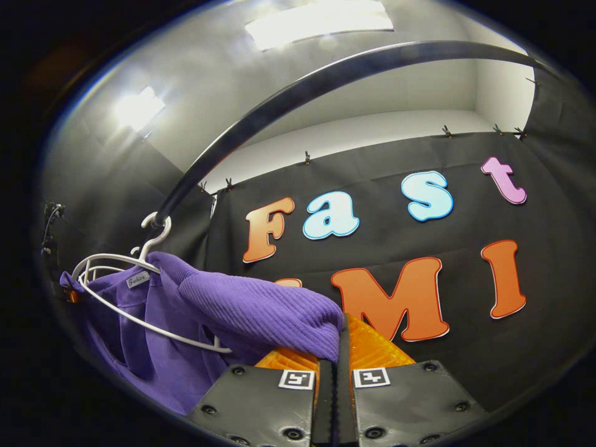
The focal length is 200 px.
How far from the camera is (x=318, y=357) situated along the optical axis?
2.88 inches

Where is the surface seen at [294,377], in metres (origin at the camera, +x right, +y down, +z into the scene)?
(-0.005, 0.067, 0.055)

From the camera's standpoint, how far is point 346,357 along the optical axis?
69 millimetres

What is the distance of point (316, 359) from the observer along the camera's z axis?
0.07m

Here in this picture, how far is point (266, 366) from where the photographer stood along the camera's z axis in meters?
0.07

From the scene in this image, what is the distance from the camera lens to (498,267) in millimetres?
237

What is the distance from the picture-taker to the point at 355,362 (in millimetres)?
64

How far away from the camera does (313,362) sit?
0.07 meters

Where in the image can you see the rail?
(316, 80)

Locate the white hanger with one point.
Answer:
(139, 320)

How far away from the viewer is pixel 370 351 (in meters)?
0.07
